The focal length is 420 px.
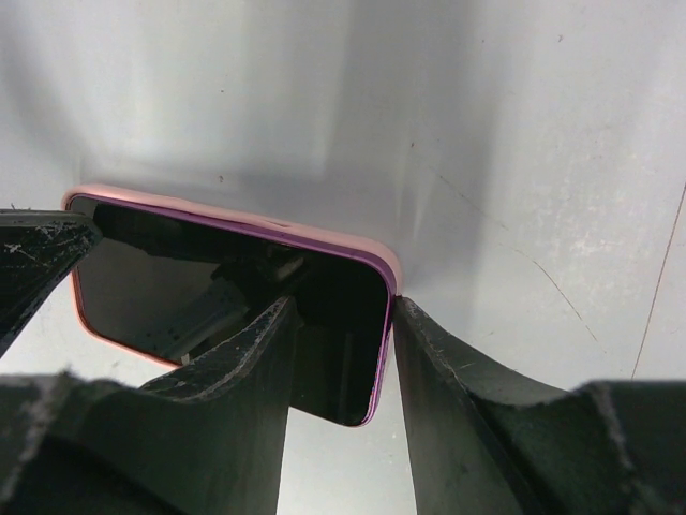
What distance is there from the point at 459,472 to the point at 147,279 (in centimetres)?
15.5

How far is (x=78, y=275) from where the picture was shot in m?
0.193

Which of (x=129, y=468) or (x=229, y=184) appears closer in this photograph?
(x=129, y=468)

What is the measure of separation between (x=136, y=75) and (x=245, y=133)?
5.3 centimetres

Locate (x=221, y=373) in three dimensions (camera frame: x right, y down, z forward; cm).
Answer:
(-2.4, 2.4, 8.4)

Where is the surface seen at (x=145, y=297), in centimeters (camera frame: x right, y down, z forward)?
(-8.6, 2.0, 18.5)

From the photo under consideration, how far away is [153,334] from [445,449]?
0.157 metres

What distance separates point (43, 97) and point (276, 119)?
11.5 cm

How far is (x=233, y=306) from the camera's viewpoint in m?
0.171

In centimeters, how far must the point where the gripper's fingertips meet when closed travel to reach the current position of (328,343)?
2.2

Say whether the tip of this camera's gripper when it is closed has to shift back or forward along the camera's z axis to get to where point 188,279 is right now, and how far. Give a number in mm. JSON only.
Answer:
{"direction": "forward", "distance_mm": 25}

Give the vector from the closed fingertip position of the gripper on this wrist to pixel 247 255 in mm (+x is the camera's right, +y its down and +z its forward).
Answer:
(-35, -15, 11)

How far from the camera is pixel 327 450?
0.195 metres

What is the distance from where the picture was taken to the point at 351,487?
0.197 m

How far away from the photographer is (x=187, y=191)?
0.180 metres

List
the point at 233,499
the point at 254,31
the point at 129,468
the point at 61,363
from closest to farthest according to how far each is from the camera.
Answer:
the point at 129,468, the point at 233,499, the point at 254,31, the point at 61,363

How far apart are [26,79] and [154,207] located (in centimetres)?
9.1

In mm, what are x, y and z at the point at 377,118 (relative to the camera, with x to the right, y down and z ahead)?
(12, -46, 147)

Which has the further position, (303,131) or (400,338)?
(303,131)

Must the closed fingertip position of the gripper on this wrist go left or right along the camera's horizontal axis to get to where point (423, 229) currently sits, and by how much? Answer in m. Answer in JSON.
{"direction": "right", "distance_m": 0.031}

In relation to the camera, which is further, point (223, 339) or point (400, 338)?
point (223, 339)

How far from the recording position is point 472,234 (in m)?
0.147

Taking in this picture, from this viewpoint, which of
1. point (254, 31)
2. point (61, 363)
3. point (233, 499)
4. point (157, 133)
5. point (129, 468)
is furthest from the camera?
point (61, 363)

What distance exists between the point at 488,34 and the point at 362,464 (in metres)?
0.178

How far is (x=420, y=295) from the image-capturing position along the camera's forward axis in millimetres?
160

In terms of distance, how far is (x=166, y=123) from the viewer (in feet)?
0.573

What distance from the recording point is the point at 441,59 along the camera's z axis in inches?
5.35
